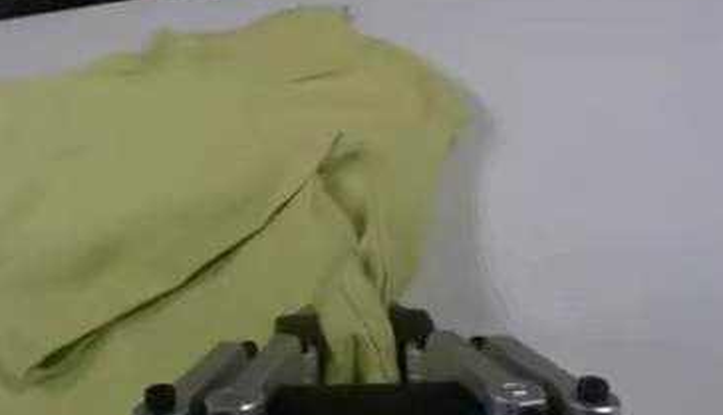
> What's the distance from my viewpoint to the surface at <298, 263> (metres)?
0.277
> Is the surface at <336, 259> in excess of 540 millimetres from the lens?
Nope.
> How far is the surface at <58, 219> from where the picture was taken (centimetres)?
32.2
